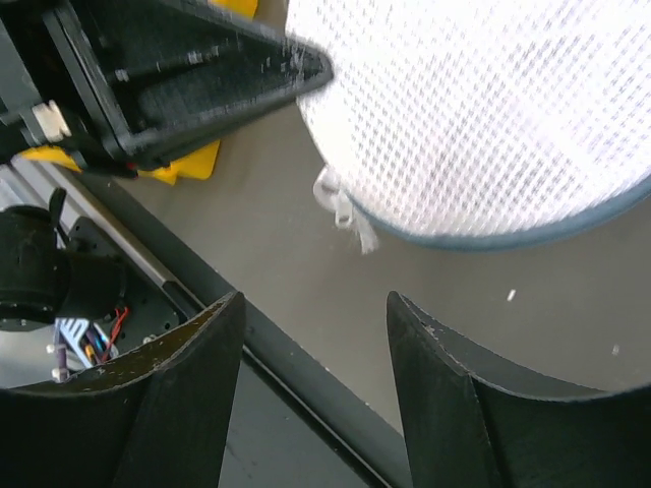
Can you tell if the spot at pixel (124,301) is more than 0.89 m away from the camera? nope
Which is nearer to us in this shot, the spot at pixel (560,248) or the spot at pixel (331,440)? the spot at pixel (560,248)
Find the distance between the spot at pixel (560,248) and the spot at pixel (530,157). 0.136 m
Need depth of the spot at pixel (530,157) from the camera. 0.137 m
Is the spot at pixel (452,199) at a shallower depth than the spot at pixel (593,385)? yep
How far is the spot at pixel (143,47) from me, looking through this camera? 0.142 m
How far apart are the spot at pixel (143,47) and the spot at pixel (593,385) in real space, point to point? 0.280 m
